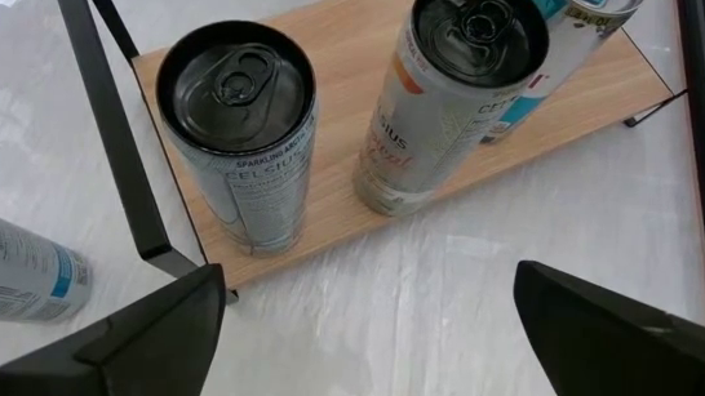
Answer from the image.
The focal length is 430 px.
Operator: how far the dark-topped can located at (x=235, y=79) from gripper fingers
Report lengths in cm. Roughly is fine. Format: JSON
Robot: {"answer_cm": 9}
